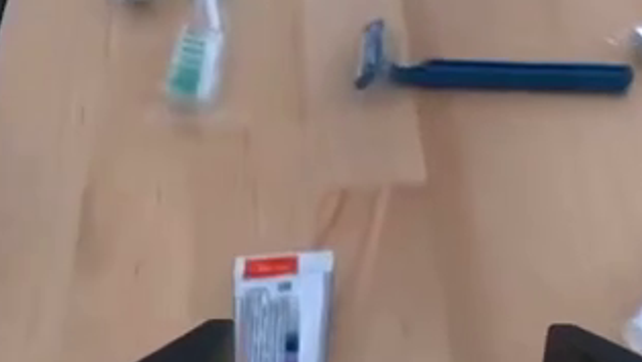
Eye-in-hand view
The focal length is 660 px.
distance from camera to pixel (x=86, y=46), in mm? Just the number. 319
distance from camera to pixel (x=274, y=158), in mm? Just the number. 274
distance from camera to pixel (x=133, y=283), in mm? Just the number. 247
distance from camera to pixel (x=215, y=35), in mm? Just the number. 301
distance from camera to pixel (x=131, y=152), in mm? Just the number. 281
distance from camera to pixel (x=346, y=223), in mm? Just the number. 253
